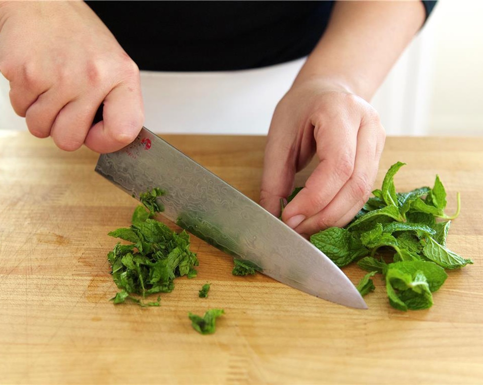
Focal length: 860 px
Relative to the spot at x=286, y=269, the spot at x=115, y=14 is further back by 18.7 cm.
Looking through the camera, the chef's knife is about 56.1 cm away.
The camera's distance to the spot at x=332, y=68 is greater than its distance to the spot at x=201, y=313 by 13.0 cm.
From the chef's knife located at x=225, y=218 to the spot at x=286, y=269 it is 5.4 cm.
